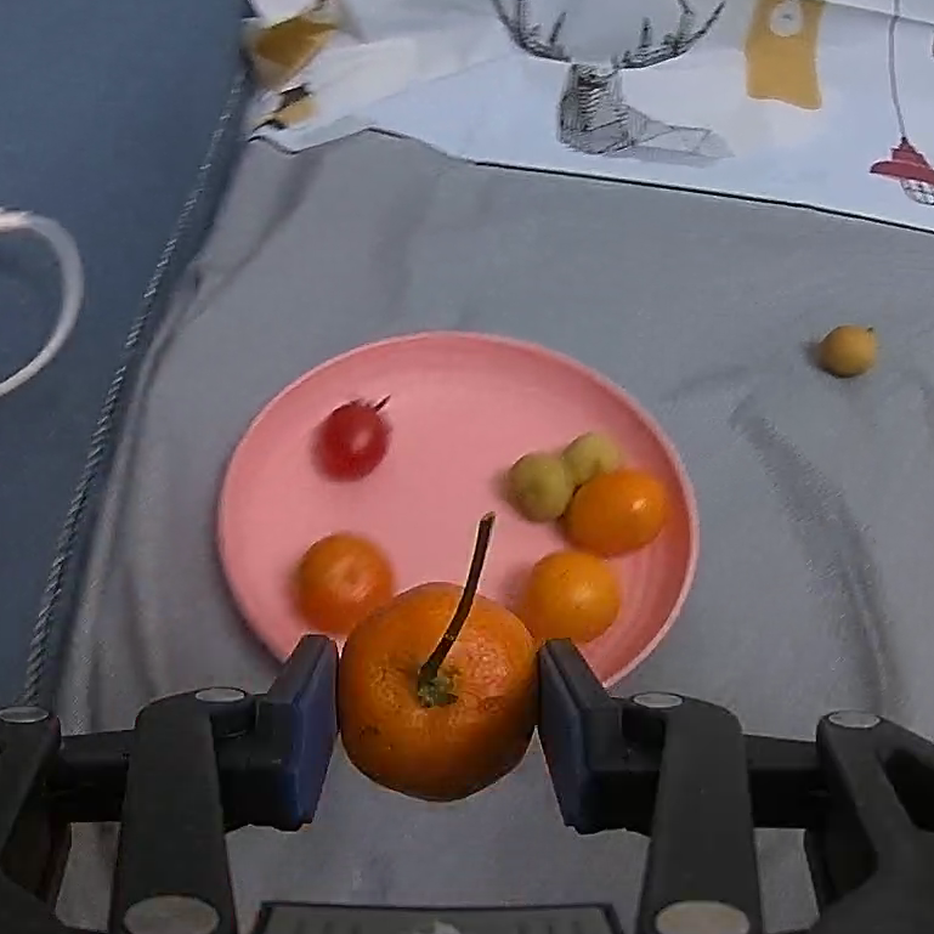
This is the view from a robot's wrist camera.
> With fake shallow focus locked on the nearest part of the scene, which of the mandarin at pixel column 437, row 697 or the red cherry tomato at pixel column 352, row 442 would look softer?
the red cherry tomato
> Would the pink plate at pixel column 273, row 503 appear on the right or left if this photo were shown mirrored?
right
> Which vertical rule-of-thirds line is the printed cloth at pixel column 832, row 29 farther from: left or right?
left
